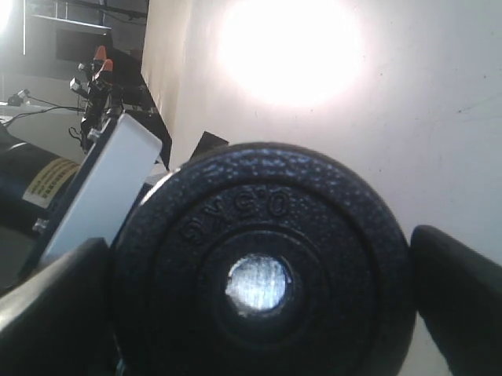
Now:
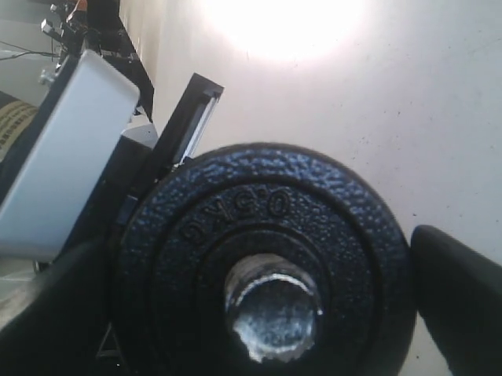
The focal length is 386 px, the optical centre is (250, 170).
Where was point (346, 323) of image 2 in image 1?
moved
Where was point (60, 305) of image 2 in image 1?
on the gripper
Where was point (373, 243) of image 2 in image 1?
moved
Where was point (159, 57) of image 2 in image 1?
[177, 111]
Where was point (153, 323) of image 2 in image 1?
moved
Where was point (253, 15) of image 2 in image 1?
[262, 78]
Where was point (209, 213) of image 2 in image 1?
moved
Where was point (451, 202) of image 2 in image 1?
hidden
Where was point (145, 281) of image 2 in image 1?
moved
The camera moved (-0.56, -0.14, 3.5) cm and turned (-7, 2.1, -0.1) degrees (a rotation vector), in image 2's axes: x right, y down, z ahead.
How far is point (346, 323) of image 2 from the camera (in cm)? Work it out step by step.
Match in image 1: it moved, so can't triangulate
Estimated depth ≈ 11.0 cm
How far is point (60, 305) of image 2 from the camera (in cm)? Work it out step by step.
Match in image 1: it moves with the camera, so can't triangulate
Estimated depth ≈ 9.1 cm
